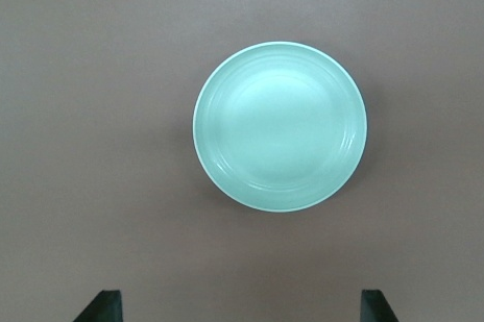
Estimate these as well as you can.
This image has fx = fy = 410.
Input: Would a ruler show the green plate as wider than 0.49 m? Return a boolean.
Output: false
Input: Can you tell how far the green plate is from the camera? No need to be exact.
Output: around 0.48 m
